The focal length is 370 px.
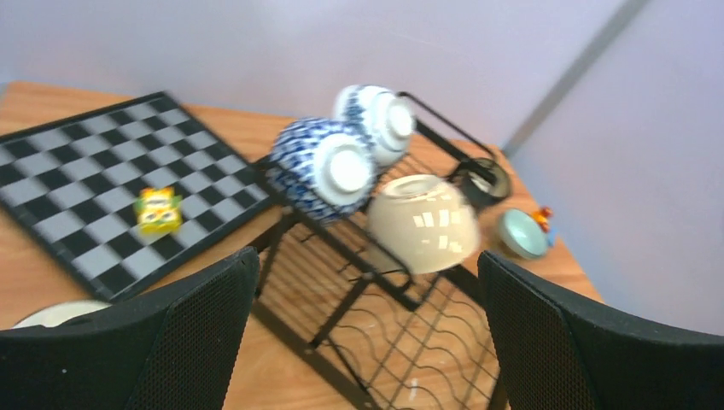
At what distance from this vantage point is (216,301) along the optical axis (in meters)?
0.107

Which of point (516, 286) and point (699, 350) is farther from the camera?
point (516, 286)

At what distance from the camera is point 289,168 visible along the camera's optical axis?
0.345m

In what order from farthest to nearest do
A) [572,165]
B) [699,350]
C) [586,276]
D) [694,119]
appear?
[572,165] > [586,276] > [694,119] > [699,350]

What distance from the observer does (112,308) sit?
0.083 metres

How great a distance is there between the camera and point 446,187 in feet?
1.153

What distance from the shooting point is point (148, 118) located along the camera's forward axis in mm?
631

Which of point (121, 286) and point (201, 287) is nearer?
point (201, 287)

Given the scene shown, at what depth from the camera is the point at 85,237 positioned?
0.467 meters

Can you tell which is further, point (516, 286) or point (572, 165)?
point (572, 165)

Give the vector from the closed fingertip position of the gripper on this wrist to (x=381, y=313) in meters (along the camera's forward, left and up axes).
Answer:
(0.437, -0.021, -0.147)

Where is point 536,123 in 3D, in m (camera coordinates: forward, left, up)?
(1.040, -0.477, 0.242)

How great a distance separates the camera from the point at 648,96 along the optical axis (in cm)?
79.6

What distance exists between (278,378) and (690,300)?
2.628 feet

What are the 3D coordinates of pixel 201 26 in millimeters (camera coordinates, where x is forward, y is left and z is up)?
(625, 287, 312)

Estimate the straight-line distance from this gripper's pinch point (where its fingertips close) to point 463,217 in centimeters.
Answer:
21.4

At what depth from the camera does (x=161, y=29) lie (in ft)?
2.004

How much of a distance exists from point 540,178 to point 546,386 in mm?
1046

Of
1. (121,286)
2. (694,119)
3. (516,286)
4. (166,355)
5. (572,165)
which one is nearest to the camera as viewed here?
(166,355)

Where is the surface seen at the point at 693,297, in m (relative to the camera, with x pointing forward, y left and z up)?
(0.722, -0.645, -0.176)

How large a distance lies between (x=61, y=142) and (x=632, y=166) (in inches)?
42.82

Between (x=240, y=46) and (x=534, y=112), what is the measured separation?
0.791 meters

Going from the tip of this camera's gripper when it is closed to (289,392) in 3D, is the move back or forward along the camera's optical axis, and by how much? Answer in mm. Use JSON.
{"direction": "forward", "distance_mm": 314}

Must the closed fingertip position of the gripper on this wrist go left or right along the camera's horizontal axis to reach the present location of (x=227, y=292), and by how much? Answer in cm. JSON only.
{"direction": "left", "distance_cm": 4.3}

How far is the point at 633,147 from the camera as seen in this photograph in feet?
2.697

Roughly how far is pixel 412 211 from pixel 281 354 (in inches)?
11.46

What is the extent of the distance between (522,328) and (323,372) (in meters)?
0.415
